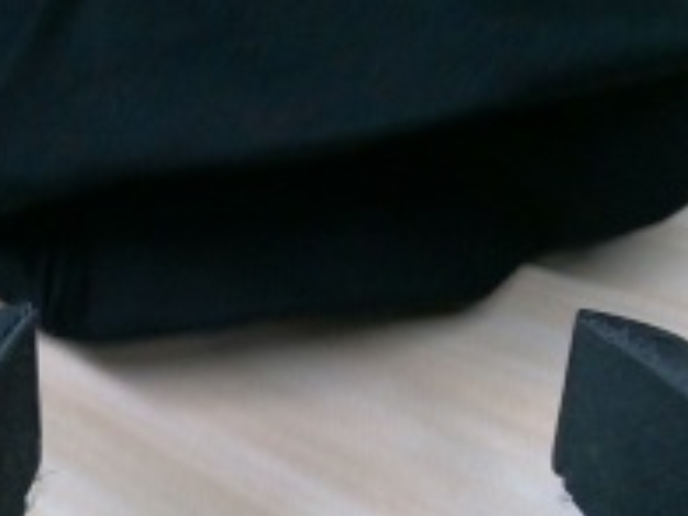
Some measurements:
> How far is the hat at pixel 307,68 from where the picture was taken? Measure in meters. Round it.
around 0.16 m
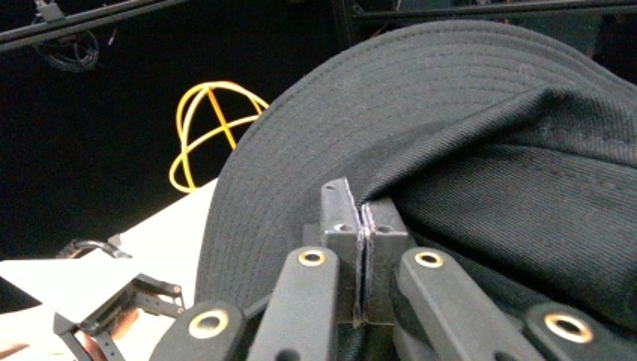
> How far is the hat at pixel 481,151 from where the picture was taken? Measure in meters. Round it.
around 0.09 m
